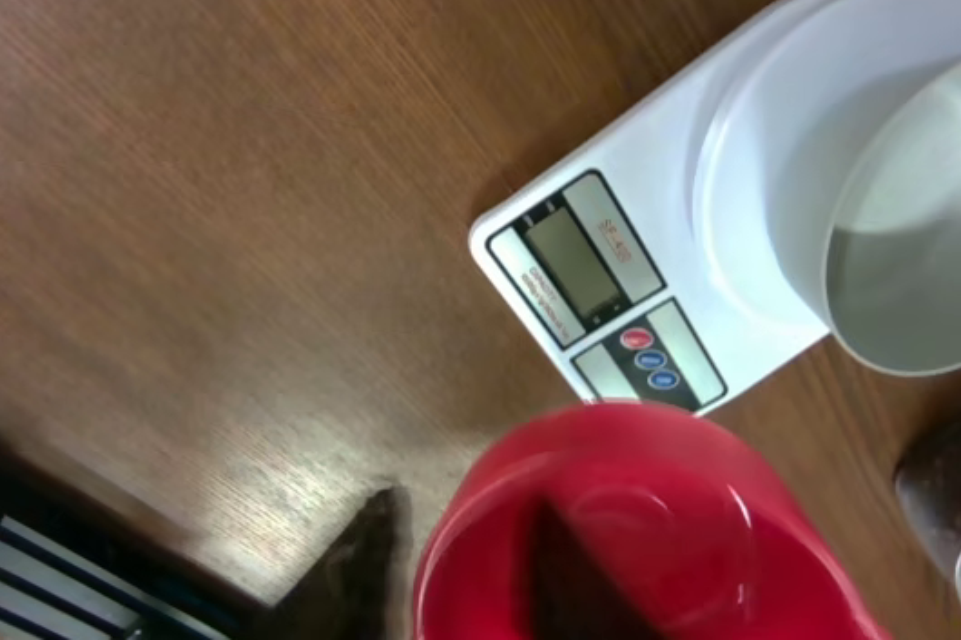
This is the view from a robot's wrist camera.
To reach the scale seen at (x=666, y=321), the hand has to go right.
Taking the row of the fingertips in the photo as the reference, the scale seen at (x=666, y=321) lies above it.
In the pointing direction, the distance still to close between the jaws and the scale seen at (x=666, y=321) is 6.9 inches.
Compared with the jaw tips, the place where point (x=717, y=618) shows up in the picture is lower.
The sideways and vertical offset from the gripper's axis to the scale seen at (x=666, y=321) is 3.6 inches to the right and 2.0 inches down.
